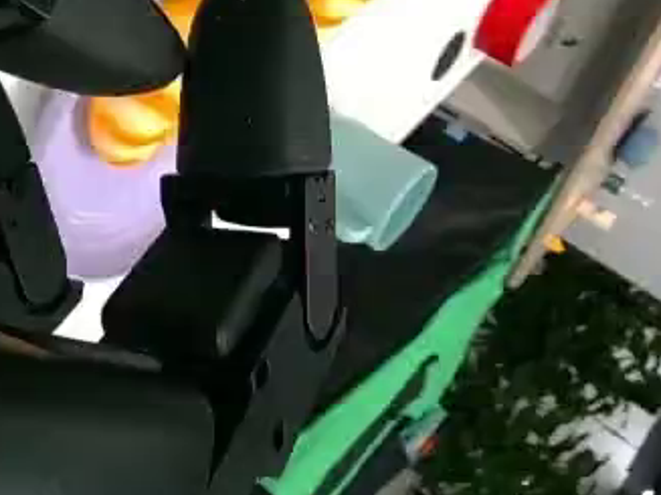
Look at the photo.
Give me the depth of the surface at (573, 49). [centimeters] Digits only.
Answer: 226.1
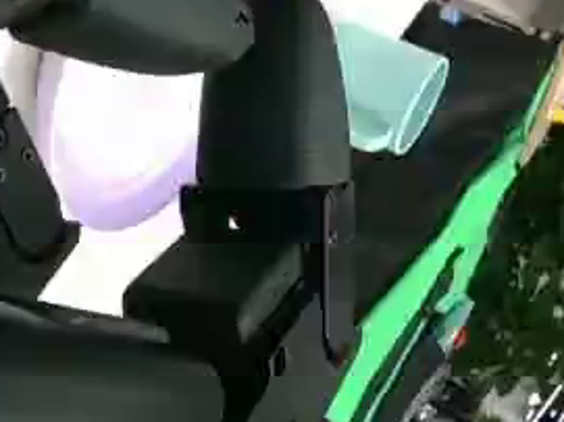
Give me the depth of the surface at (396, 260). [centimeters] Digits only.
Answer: 95.2
